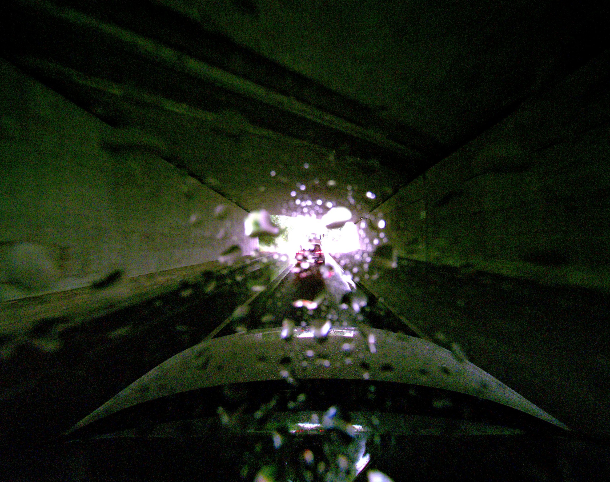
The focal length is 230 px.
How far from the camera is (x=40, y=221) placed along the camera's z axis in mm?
6223

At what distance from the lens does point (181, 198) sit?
1287cm

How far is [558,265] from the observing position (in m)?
6.11

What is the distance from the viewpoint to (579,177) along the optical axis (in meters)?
5.56

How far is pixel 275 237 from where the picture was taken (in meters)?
37.8

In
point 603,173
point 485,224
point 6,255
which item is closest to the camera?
point 603,173

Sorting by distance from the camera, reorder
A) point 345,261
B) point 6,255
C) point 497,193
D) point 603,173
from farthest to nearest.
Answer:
point 345,261
point 497,193
point 6,255
point 603,173

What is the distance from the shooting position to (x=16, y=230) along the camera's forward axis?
18.8 feet

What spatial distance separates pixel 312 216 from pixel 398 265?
2019cm

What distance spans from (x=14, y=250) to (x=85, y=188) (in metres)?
2.66

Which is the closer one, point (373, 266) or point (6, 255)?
point (6, 255)

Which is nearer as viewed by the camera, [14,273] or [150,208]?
[14,273]

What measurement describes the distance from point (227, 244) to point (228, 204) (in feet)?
11.6

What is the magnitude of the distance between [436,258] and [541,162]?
6571 millimetres

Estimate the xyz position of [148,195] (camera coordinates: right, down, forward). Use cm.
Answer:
(-727, -196, 1032)

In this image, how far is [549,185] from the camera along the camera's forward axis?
6294 mm

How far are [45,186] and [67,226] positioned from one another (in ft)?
4.00

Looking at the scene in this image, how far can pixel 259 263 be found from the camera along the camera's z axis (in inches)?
643

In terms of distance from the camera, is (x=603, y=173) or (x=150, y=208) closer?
(x=603, y=173)

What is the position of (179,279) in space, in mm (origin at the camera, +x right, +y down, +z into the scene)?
(-5154, 1556, 9063)

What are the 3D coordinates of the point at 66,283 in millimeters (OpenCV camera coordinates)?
(-7278, 1310, 6842)

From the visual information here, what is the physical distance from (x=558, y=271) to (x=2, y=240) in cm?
1405

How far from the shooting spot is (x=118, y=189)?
882cm
